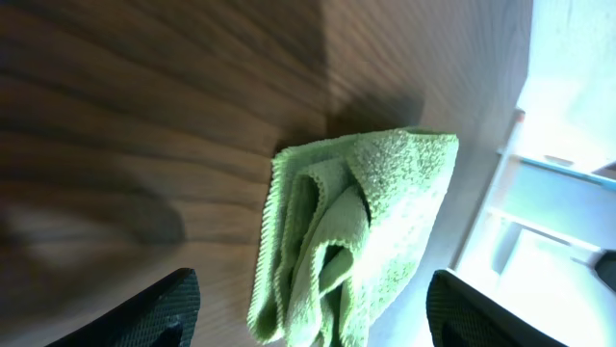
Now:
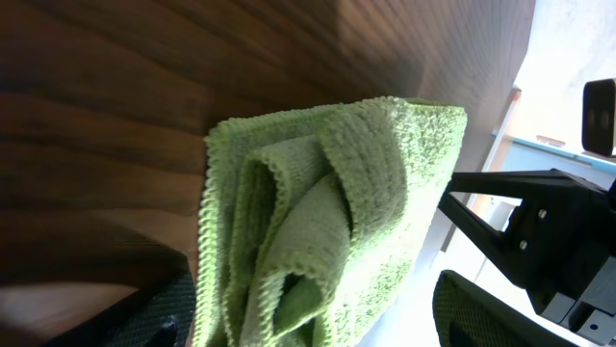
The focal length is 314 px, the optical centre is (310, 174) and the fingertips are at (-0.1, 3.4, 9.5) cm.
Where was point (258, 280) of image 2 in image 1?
[312, 250]
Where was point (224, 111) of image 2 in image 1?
[286, 142]
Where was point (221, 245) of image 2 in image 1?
[276, 235]
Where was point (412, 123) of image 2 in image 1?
[412, 149]
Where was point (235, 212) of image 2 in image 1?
[287, 211]
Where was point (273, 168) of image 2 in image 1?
[317, 179]
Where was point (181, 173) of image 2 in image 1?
[255, 182]
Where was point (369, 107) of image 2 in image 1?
[380, 138]
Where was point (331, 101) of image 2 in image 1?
[352, 132]
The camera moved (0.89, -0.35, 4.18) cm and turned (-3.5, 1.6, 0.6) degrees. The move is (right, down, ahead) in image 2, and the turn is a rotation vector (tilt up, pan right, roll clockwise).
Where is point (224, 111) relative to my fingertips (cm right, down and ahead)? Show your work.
Same point in image 1: (286, 142)
Lens distortion: small
With the camera's turn undone = (286, 142) rotated by (3.5, -1.6, -0.6) degrees = (276, 123)
Disparity in x = 276 − 224 = 52 px
Pixels from centre = 276 − 310 = -34 px
Depth = (focal length × move right − pixels from centre × move ahead) ÷ disparity = (314 × 0.89 − (-34) × 4.18) ÷ 52 = (279.46 − (-142.12)) ÷ 52 = 421.58 ÷ 52 = 8.1 cm
Right of the camera = (x − centre x) × depth ÷ focal length = (224 − 310) × 8.1 ÷ 314 = -2.2 cm
Down from the camera = (y − centre y) × depth ÷ focal length = (111 − 174) × 8.1 ÷ 314 = -1.6 cm
From the fingertips = (right, down, depth) − fingertips = (-2.2, -1.6, 8.1) − (-0.1, 3.4, 9.5) = (-2.1, -5.0, -1.4) cm
Between the fingers? no
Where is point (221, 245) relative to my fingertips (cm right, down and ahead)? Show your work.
Same point in image 1: (276, 235)
Lens distortion: small
With the camera's turn undone = (276, 235) rotated by (3.5, -1.6, -0.6) degrees = (268, 216)
Disparity in x = 268 − 221 = 47 px
Pixels from centre = 268 − 310 = -42 px
Depth = (focal length × move right − pixels from centre × move ahead) ÷ disparity = (314 × 0.89 − (-42) × 4.18) ÷ 47 = (279.46 − (-175.56)) ÷ 47 = 455.02 ÷ 47 = 9.7 cm
Right of the camera = (x − centre x) × depth ÷ focal length = (221 − 310) × 9.7 ÷ 314 = -2.7 cm
Down from the camera = (y − centre y) × depth ÷ focal length = (245 − 174) × 9.7 ÷ 314 = 2.2 cm
From the fingertips = (right, down, depth) − fingertips = (-2.7, 2.2, 9.7) − (-0.1, 3.4, 9.5) = (-2.6, -1.2, 0.2) cm
Between the fingers? maybe
